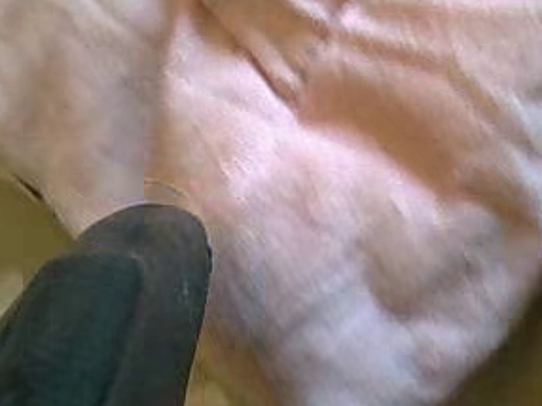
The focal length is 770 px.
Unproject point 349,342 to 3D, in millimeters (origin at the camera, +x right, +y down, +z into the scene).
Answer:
(11, 19, 102)

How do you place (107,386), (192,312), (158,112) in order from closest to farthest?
(107,386) < (192,312) < (158,112)

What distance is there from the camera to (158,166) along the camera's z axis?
0.11m

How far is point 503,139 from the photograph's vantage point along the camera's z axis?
0.09 meters

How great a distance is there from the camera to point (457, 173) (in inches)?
3.71

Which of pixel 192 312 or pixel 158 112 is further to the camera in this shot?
pixel 158 112

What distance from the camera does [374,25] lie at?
0.10 m

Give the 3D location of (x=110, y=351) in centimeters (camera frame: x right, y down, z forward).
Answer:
(-1.4, 1.3, 6.6)

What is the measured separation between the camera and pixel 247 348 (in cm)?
10.8

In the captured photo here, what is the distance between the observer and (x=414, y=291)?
0.321 feet

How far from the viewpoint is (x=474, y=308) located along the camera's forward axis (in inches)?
3.89

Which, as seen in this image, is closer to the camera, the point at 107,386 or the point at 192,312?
the point at 107,386

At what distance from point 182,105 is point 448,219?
41 mm

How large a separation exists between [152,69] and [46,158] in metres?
0.02

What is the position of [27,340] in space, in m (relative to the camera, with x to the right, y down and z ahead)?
(-0.020, 0.012, 0.066)

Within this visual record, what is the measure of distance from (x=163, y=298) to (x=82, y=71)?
0.05 m

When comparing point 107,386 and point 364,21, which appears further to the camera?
point 364,21

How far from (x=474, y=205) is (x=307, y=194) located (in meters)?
0.02

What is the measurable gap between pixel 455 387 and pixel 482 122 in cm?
4.0

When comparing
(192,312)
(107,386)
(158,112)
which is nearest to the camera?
(107,386)

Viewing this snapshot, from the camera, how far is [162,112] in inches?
4.46

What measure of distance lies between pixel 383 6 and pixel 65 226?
0.238ft

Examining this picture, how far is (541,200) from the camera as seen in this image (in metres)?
0.09
